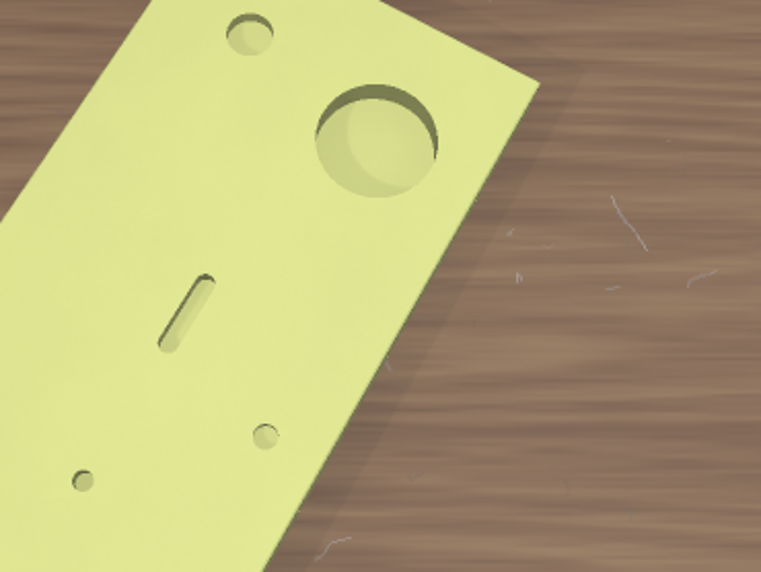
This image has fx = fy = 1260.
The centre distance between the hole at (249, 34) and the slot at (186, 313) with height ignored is 8 cm.
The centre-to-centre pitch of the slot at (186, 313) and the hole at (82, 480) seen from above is 5 cm.
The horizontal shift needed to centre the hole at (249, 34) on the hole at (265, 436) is 11 cm.
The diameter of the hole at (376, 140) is 3 cm.
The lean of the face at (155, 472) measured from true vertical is 90 deg.
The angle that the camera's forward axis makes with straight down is 17 deg.
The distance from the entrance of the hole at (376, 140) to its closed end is 1 cm.
